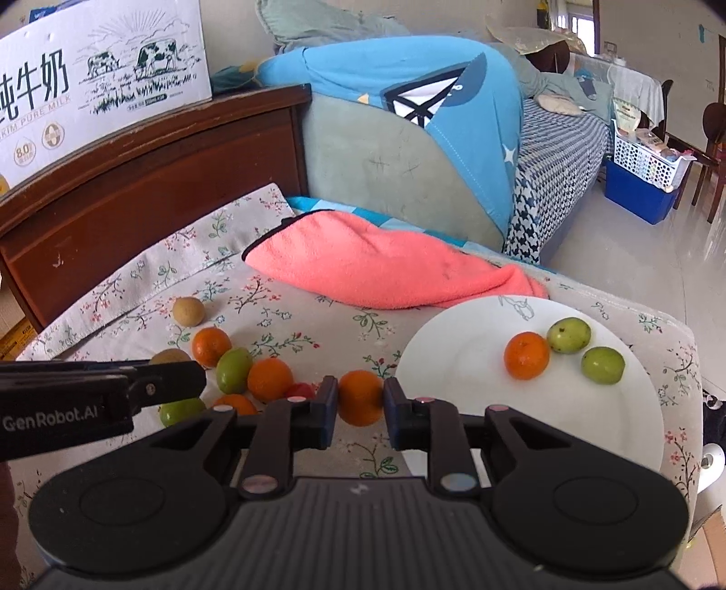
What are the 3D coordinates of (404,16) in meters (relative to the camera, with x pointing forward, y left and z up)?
(0.865, -0.165, 1.030)

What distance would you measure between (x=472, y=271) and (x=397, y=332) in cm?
9.6

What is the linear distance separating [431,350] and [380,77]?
1.046 ft

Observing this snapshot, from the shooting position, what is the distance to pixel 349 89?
1.217ft

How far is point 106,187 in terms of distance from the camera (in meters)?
0.279

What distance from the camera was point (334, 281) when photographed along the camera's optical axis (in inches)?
11.68

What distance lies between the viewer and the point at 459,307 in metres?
0.261

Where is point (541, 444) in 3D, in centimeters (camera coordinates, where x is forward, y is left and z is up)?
(7.0, -4.5, -3.5)

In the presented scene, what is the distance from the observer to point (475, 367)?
226 millimetres

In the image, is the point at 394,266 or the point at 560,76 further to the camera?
the point at 560,76

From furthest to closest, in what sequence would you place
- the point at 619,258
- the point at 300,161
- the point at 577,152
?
the point at 619,258 → the point at 577,152 → the point at 300,161

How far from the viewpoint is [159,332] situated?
0.278m

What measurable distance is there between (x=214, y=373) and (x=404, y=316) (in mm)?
160

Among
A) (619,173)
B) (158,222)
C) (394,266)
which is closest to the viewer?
(394,266)

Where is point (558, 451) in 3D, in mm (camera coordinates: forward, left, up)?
(60, -44, -32)

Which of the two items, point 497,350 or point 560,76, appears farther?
point 560,76

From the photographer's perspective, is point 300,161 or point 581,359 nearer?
point 581,359

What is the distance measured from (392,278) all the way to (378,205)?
0.203 m

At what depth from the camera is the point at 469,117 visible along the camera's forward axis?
300 millimetres

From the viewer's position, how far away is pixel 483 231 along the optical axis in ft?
1.229

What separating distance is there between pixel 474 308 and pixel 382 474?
15.0 centimetres

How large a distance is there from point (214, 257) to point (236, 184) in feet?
0.383

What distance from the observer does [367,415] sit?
0.132 metres
